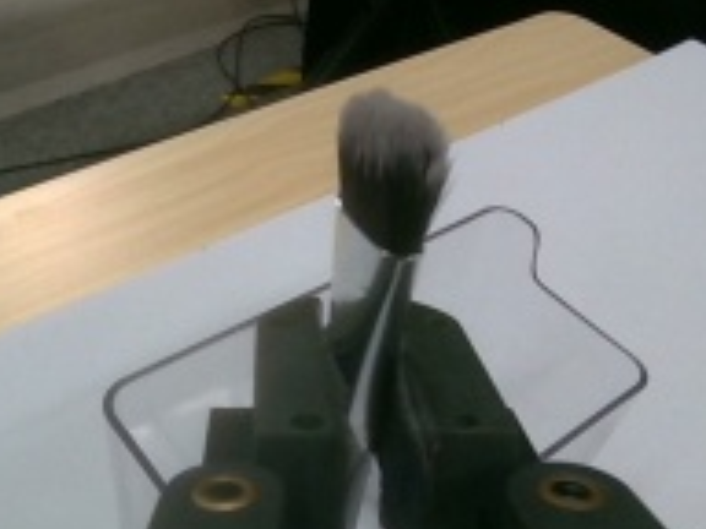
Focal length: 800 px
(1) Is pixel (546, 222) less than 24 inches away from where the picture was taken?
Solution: Yes.
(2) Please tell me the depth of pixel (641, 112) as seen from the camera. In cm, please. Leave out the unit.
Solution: 49.2
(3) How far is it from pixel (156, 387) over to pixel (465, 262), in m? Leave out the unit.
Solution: 0.100
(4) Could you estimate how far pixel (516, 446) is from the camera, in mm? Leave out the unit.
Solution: 79
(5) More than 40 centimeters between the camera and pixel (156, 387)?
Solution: No.
